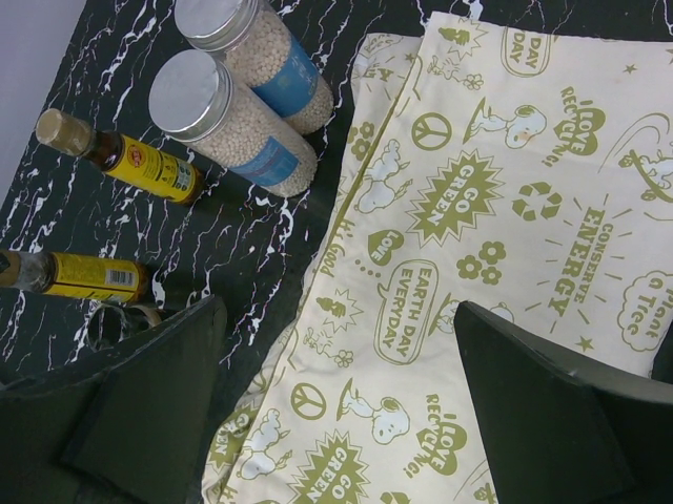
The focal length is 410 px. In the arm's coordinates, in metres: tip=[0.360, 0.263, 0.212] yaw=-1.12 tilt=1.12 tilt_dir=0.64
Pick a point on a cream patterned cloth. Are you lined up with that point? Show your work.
Cream patterned cloth: pixel (512, 191)
Where the gripper would land if it went straight down: (421, 327)
Gap right in the image ≈ 0.069 m
Gap up in the image ≈ 0.093 m
Image right, in the arm's axes = (cos(yaw), sin(yaw)) = (cos(-1.12), sin(-1.12)) = (0.436, -0.900)
Image up, in the arm's axes = (-sin(yaw), cos(yaw)) = (0.900, 0.436)
Move = gap right × image right + gap up × image up = 0.069 × (0.436, -0.900) + 0.093 × (0.900, 0.436) = (0.114, -0.022) m
New position = tip + move = (0.360, 0.263) + (0.114, -0.022) = (0.474, 0.241) m
Distance to move = √(0.114² + (-0.022)²) = 0.116 m
Lined up (within 0.02 m)? 0.116 ≥ 0.02, so no
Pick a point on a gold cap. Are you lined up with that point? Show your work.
Gold cap: pixel (61, 131)
Where the gripper would land if it went straight down: (421, 327)
Gap right in the image ≈ -0.233 m
Gap up in the image ≈ 0.143 m
Image right, in the arm's axes = (cos(yaw), sin(yaw)) = (cos(-1.12), sin(-1.12)) = (0.436, -0.900)
Image up, in the arm's axes = (-sin(yaw), cos(yaw)) = (0.900, 0.436)
Move = gap right × image right + gap up × image up = -0.233 × (0.436, -0.900) + 0.143 × (0.900, 0.436) = (0.027, 0.272) m
New position = tip + move = (0.360, 0.263) + (0.027, 0.272) = (0.387, 0.535) m
Distance to move = √(0.027² + 0.272²) = 0.273 m
Lined up (within 0.02 m)? 0.273 ≥ 0.02, so no
